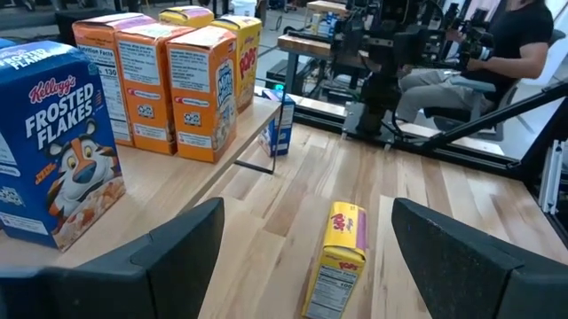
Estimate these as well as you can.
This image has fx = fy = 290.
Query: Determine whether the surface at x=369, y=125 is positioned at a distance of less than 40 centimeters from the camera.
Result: No
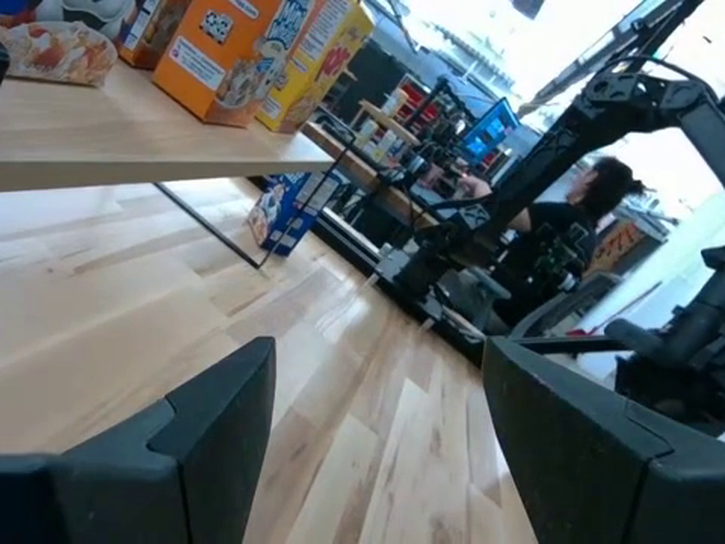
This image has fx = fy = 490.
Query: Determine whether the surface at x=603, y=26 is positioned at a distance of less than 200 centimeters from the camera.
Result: No
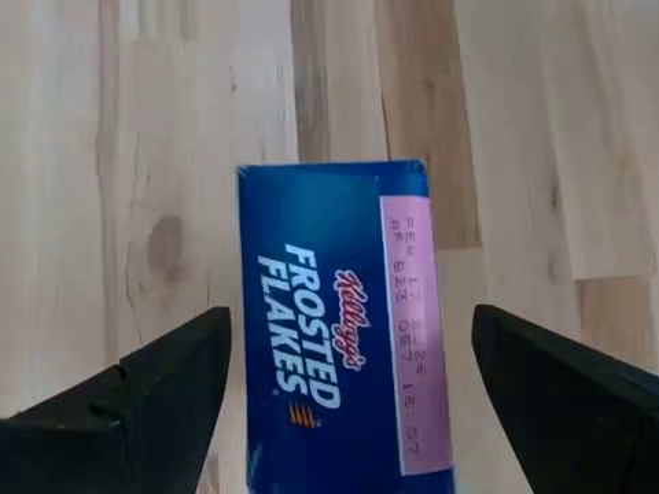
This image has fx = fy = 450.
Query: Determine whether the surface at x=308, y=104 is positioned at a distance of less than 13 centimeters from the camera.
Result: No
